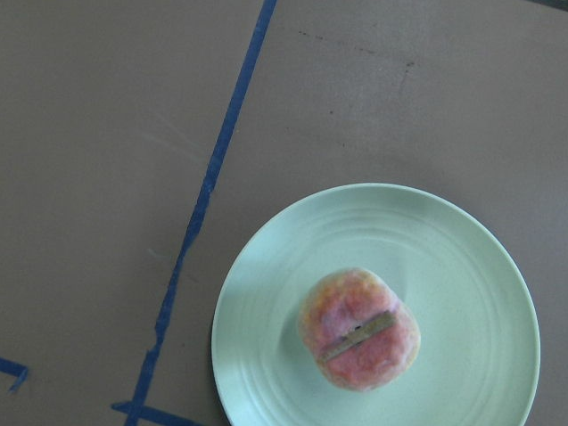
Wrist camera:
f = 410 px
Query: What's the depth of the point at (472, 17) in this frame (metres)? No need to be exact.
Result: 0.34 metres, roughly.
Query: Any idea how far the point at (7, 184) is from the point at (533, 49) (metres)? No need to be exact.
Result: It comes to 0.44 metres.
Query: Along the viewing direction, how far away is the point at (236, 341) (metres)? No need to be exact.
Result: The camera is 0.30 metres from the point at (236, 341).
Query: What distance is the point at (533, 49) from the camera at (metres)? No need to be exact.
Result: Approximately 0.33 metres.
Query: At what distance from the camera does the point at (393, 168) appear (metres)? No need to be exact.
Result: It's roughly 0.33 metres from the lens.
